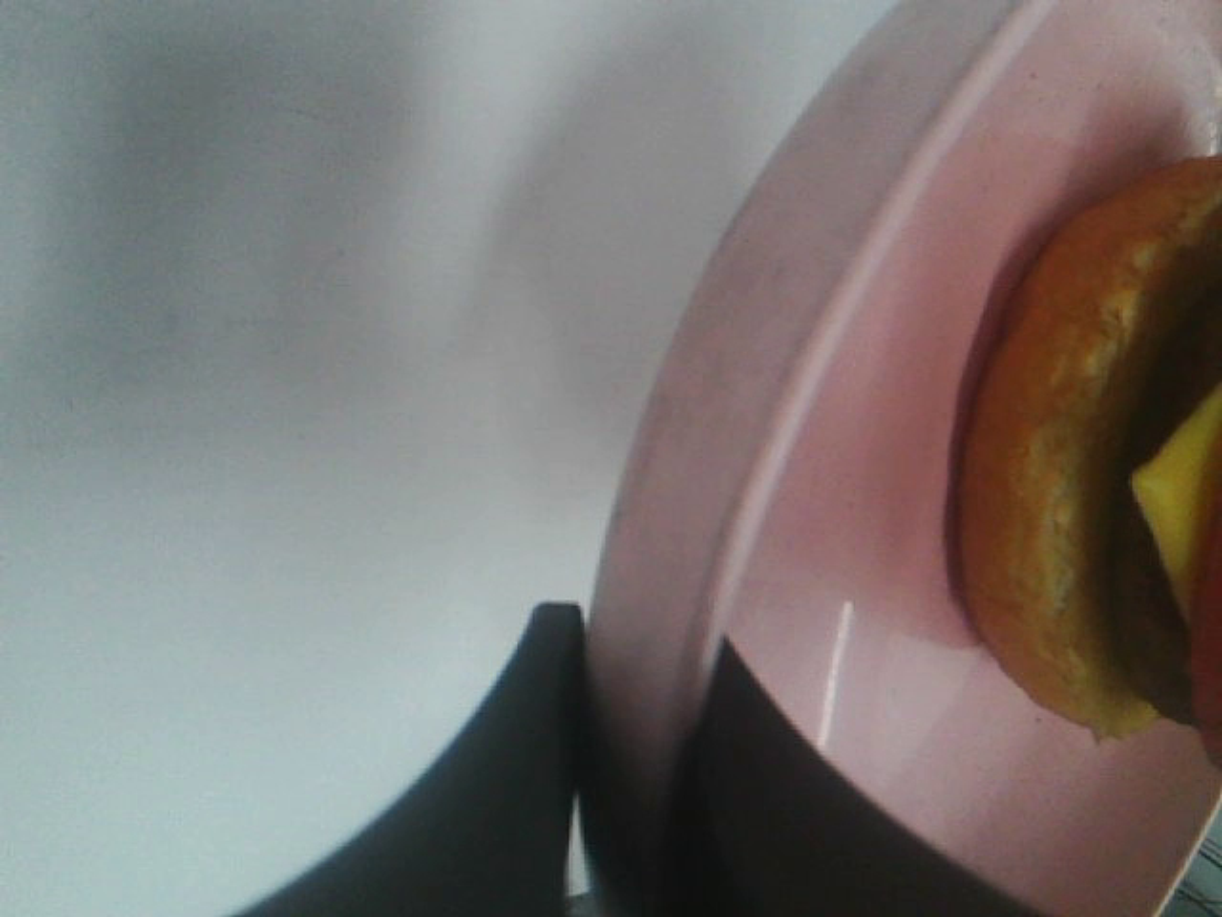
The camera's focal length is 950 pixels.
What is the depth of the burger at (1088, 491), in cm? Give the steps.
Real size ≈ 8.6 cm
Opposite edges: (1088, 209), (1088, 728)
Size in the image = 728 - 209 = 519 px
Distance from the camera = focal length × real size / size in the image = 950 × 8.6 / 519 = 15.7 cm
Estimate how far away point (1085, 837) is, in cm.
19.5
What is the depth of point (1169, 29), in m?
0.148
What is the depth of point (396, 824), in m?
0.071
